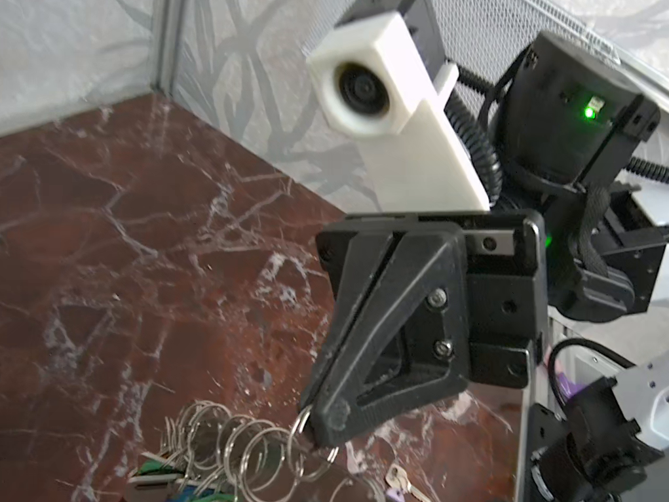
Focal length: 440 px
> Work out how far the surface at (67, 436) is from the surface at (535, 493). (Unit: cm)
I get 45.5 cm.
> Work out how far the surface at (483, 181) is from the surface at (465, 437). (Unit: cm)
I get 40.2 cm.
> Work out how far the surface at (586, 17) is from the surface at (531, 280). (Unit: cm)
I get 52.4 cm.
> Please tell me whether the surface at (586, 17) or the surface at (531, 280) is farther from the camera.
The surface at (586, 17) lies farther out.
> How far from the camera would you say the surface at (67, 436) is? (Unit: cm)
It's about 37.6 cm away.
